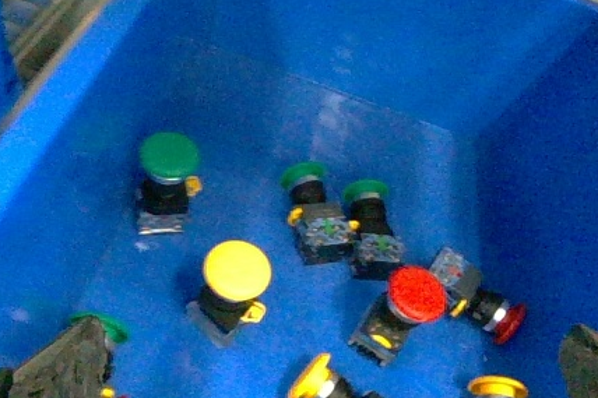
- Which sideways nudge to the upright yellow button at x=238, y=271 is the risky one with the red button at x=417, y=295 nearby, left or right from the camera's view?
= right
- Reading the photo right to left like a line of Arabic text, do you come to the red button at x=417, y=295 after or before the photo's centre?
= before
